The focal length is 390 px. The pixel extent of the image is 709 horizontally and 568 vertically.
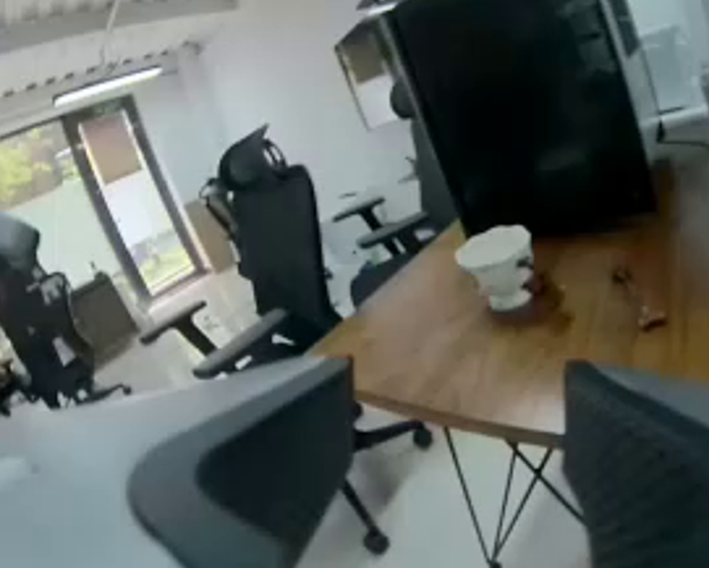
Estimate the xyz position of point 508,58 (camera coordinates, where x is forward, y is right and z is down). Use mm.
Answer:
(494, 225, -335)

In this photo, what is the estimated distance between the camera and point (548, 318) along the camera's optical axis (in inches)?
18.14

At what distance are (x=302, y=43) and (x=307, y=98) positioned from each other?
1.678 ft

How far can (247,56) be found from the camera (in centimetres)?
381.2

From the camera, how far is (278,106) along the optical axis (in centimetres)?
382.2

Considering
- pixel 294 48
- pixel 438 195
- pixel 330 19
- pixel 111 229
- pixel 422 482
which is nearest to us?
pixel 422 482

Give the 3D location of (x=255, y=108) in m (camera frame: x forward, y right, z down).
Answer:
(4.146, -1.175, -1.876)

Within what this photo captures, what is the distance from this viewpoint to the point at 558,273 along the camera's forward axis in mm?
530

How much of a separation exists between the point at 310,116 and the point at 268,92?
0.704 metres

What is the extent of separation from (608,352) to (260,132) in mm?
1053

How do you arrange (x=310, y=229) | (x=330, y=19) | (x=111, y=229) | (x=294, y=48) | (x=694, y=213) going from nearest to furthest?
(x=694, y=213)
(x=310, y=229)
(x=330, y=19)
(x=294, y=48)
(x=111, y=229)

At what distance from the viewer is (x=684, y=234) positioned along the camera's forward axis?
0.431 metres

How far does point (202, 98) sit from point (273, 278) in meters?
4.464

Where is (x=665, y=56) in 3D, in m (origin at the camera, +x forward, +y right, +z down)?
(0.753, 0.866, -0.611)

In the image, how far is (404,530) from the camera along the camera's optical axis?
44.56 inches

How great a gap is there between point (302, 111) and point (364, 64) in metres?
1.181

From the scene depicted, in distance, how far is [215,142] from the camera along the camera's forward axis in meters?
4.975

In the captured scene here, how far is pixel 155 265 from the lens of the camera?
5037mm

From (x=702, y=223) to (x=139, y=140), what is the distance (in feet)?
18.597

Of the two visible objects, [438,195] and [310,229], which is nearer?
[310,229]

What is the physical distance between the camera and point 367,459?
1459 millimetres

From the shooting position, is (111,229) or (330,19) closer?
(330,19)

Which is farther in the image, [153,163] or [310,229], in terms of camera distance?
[153,163]
